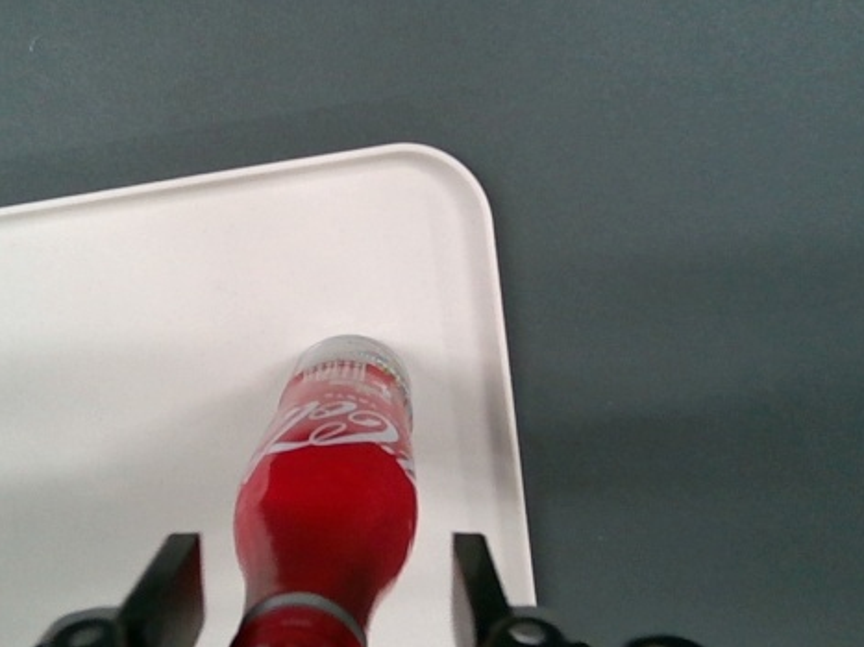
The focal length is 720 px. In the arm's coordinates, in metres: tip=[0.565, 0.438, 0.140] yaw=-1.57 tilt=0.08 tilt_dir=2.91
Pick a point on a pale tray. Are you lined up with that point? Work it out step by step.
Pale tray: at (37, 379)
Going straight down, the gripper lands at: (317, 567)
Gap right in the image: about -0.134 m
Gap up in the image: about 0.000 m
Image right, in the arm's axes = (cos(yaw), sin(yaw)) = (cos(-1.57), sin(-1.57)) = (0.001, -1.000)
Image up, in the arm's axes = (-sin(yaw), cos(yaw)) = (1.000, 0.001)
Move = gap right * image right + gap up * image up = -0.134 * (0.001, -1.000) + 0.000 * (1.000, 0.001) = (0.000, 0.134) m
New position = tip + move = (0.565, 0.438) + (0.000, 0.134) = (0.565, 0.572) m
Length of the move = sqrt(0.000^2 + 0.134^2) = 0.134 m
Lined up (within 0.02 m)? 0.134 >= 0.02, so no
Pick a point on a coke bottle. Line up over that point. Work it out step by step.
Coke bottle: at (324, 498)
Going straight down, the gripper lands at: (317, 567)
Gap right in the image: about 0.001 m
Gap up in the image: about 0.010 m
Image right, in the arm's axes = (cos(yaw), sin(yaw)) = (cos(-1.57), sin(-1.57)) = (0.001, -1.000)
Image up, in the arm's axes = (-sin(yaw), cos(yaw)) = (1.000, 0.001)
Move = gap right * image right + gap up * image up = 0.001 * (0.001, -1.000) + 0.010 * (1.000, 0.001) = (0.010, -0.001) m
New position = tip + move = (0.565, 0.438) + (0.010, -0.001) = (0.575, 0.437) m
Length of the move = sqrt(0.010^2 + (-0.001)^2) = 0.010 m
Lined up before the move (within 0.02 m)? 0.010 < 0.02, so yes
